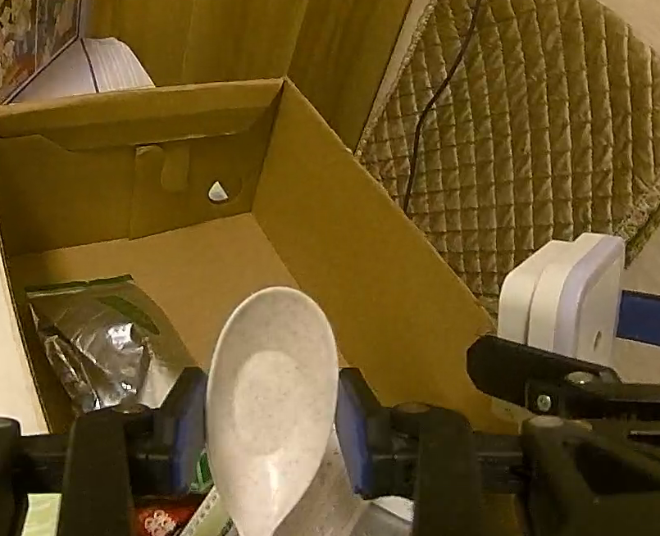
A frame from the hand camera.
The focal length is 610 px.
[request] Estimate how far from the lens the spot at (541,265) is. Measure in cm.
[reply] 18.7 centimetres
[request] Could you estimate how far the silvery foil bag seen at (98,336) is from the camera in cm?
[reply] 32.5 centimetres
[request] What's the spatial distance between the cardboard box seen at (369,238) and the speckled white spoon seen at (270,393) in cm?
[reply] 22.5 centimetres
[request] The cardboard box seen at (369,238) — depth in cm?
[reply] 37.4 centimetres
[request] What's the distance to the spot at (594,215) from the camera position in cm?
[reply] 66.0 centimetres
